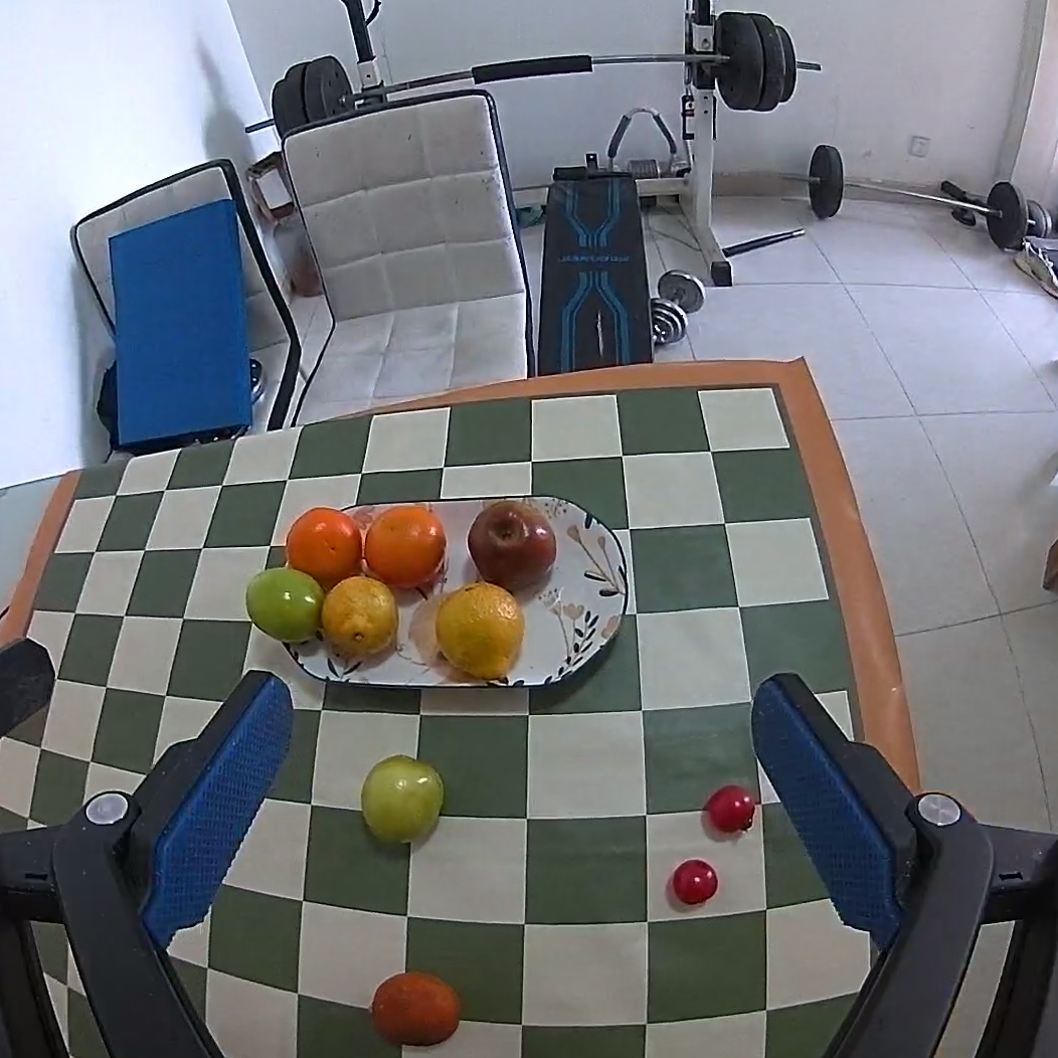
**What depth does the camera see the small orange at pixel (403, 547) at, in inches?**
~18.3 inches

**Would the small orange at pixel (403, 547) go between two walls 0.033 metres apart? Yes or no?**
No

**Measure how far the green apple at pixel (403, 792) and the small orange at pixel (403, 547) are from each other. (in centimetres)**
~18.3 centimetres

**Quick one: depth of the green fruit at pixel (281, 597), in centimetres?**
~43.5 centimetres

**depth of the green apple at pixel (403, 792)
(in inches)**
~14.5 inches

